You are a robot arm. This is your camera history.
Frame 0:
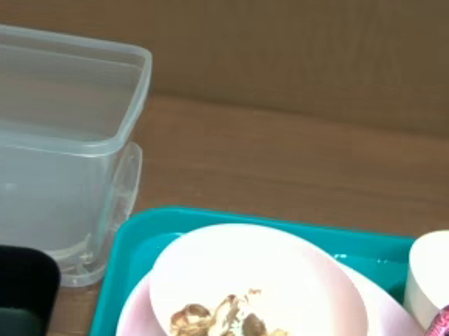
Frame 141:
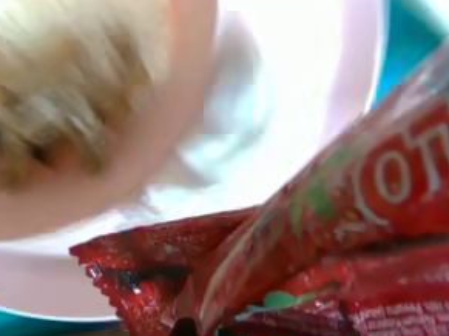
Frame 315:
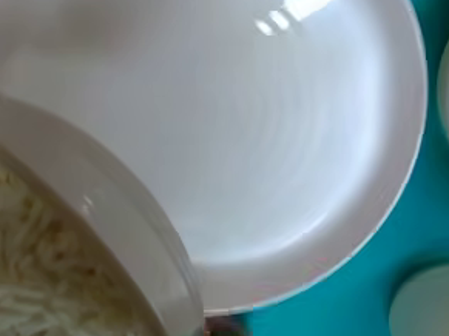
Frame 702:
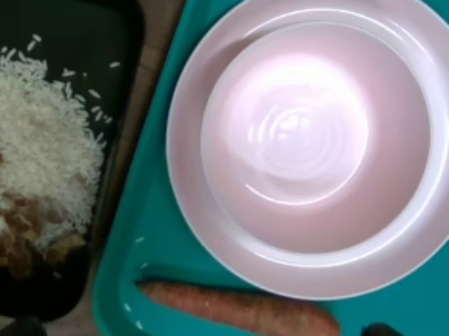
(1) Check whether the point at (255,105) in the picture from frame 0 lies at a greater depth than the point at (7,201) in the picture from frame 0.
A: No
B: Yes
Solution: B
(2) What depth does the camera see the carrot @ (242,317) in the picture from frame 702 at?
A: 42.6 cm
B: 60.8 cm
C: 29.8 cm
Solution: C
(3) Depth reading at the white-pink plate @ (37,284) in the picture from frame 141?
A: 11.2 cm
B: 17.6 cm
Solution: B
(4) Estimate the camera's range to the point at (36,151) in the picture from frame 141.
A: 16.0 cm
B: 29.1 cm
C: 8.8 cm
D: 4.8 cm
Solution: A
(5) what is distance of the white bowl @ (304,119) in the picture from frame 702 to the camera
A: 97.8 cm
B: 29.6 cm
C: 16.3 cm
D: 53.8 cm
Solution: B
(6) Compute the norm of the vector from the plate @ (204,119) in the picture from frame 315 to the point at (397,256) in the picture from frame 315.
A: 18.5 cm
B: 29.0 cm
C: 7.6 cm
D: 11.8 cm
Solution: D
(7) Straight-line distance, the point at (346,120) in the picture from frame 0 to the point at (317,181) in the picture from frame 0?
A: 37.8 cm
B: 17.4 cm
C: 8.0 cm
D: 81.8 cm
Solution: B
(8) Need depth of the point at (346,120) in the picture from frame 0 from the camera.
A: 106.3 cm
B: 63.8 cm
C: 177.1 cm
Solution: B
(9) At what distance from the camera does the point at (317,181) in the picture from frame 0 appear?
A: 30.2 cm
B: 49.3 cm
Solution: B
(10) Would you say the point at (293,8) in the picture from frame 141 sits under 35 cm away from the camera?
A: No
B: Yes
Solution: B
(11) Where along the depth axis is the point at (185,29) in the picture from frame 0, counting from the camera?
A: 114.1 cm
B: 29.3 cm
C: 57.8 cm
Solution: C
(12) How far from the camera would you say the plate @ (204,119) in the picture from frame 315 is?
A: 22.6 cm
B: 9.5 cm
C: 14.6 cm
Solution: A
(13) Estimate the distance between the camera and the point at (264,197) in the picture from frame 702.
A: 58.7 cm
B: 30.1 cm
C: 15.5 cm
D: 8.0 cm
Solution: B
